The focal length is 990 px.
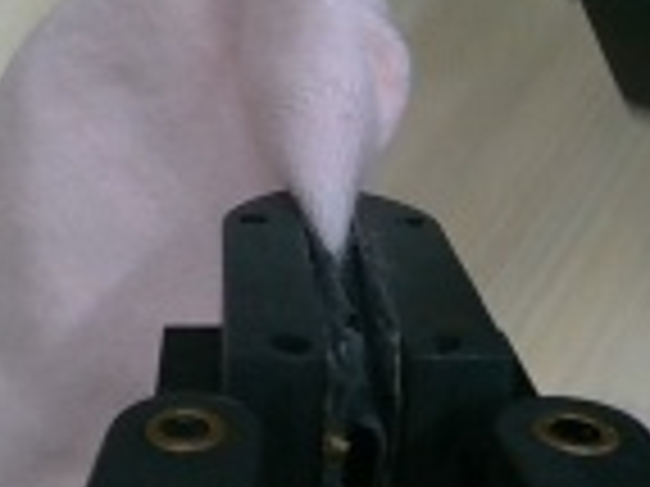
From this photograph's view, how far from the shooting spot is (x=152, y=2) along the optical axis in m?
0.120

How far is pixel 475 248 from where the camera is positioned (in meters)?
0.193

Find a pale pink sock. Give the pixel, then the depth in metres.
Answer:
(25, 298), 0.146 metres

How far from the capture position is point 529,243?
0.645 ft

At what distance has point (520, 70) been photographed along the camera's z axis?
0.708 ft

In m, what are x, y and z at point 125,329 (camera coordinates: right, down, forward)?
(-0.030, 0.013, 0.144)

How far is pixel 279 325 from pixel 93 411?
7.9 cm

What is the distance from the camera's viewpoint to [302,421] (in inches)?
3.17

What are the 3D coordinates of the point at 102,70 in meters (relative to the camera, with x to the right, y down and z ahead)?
(-0.029, -0.023, 0.127)

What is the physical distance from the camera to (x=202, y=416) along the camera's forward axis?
73 mm

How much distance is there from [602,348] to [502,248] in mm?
26

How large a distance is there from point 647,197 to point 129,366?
11.7 centimetres

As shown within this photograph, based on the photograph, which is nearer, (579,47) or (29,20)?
(29,20)

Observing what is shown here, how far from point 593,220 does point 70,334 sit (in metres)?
0.109

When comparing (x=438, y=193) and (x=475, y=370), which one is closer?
(x=475, y=370)

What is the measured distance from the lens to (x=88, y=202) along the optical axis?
13.6 cm

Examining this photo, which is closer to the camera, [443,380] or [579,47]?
[443,380]

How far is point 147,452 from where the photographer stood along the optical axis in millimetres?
68
